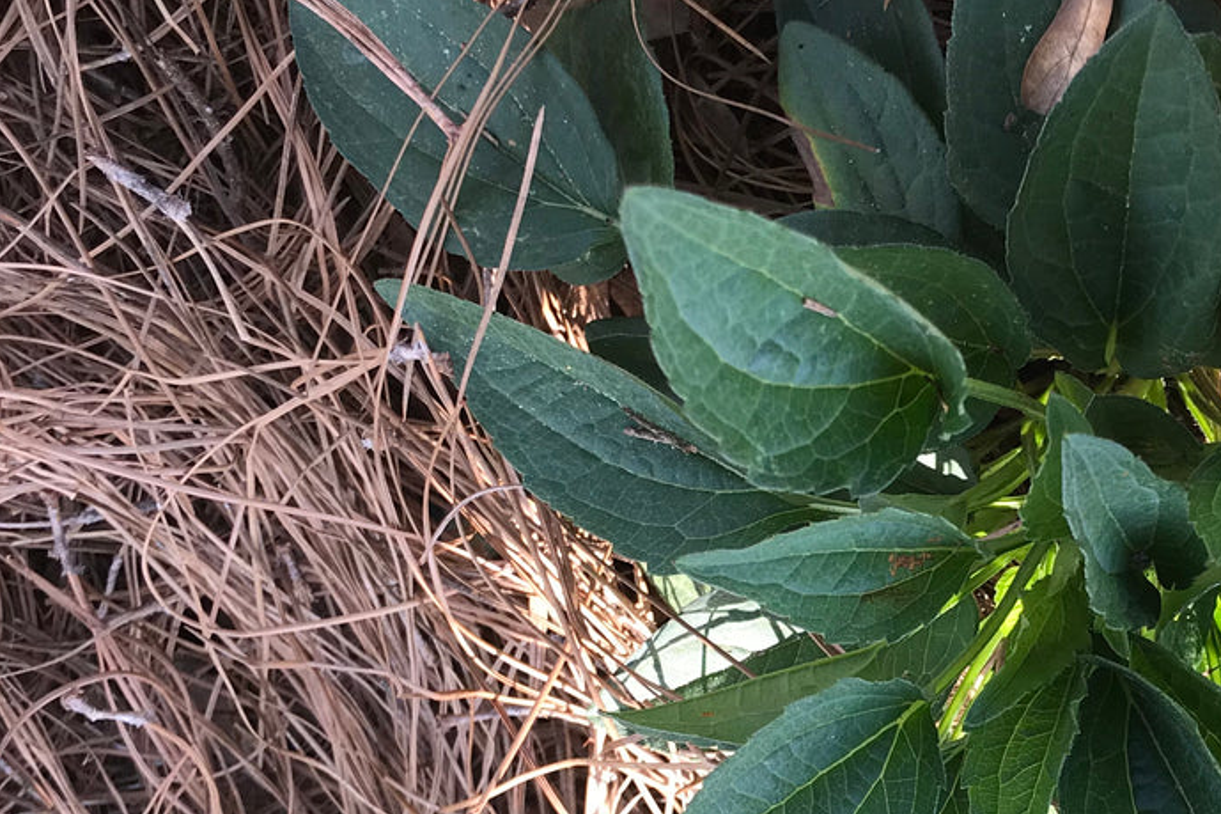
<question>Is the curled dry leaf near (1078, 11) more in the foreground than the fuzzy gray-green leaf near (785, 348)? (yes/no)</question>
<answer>no</answer>
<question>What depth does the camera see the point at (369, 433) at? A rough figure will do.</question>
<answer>around 0.46 metres</answer>
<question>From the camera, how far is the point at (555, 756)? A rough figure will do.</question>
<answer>around 0.49 metres</answer>
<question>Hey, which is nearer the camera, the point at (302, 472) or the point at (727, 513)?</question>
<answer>the point at (727, 513)</answer>
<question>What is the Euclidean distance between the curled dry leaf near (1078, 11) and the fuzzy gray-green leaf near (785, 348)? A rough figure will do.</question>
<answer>around 0.11 metres</answer>
